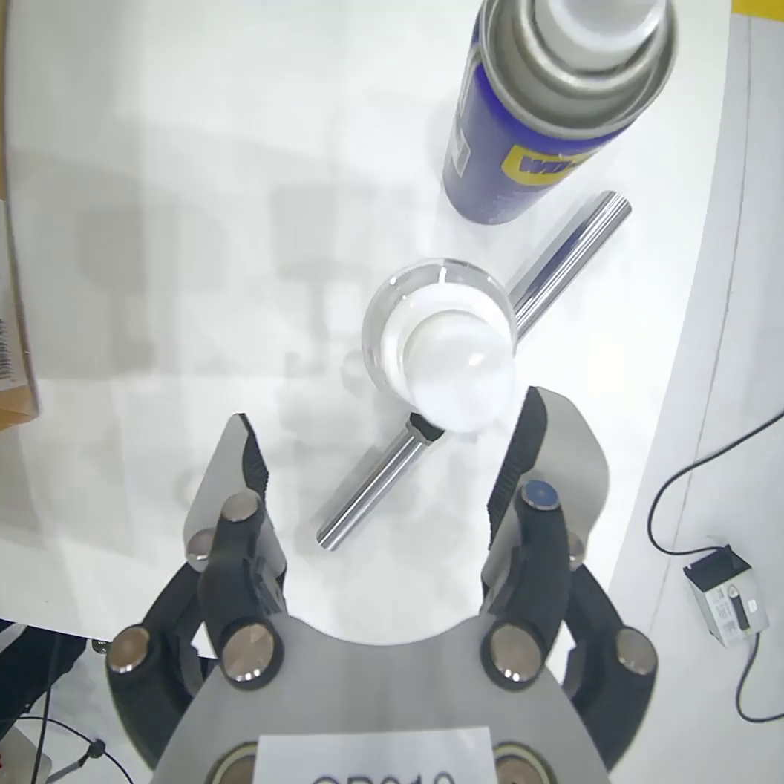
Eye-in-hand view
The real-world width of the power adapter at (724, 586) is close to 14cm.
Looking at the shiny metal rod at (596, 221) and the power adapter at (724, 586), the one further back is the power adapter.
